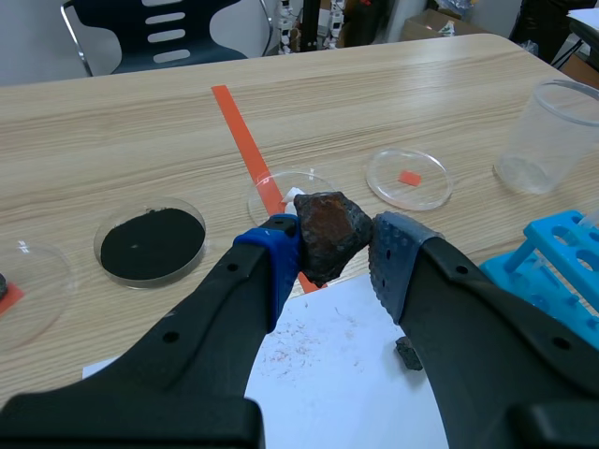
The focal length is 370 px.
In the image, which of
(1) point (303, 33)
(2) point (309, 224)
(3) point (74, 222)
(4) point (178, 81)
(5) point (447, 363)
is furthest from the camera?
(1) point (303, 33)

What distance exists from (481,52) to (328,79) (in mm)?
298

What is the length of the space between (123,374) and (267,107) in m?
0.43

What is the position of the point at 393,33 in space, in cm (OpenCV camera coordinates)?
(46.3, -101.2, 186.3)

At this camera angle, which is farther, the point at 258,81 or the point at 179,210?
the point at 258,81

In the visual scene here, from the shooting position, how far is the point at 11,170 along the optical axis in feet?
1.16

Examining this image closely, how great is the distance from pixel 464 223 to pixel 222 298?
1.063 ft

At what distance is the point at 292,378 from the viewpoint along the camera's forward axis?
0.25 metres

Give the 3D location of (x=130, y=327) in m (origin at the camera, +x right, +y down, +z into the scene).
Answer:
(-0.124, 0.070, 0.263)

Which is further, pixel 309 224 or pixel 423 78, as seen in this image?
pixel 423 78

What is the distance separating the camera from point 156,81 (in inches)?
18.79

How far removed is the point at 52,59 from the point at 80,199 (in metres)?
0.90

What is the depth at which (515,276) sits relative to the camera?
0.995 feet

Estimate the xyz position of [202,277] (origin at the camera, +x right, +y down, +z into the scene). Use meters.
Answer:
(-0.080, 0.037, 0.294)

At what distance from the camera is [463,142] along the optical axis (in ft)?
1.46

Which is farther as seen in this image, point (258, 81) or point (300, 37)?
point (300, 37)

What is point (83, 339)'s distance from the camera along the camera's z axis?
0.837 ft

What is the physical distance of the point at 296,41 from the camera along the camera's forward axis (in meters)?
1.95

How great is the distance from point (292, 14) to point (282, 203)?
6.062ft

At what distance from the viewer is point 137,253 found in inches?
11.80

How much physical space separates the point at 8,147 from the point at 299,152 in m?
0.30

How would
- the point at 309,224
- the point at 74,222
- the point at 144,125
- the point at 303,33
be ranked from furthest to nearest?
the point at 303,33 → the point at 144,125 → the point at 74,222 → the point at 309,224

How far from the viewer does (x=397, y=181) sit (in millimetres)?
387
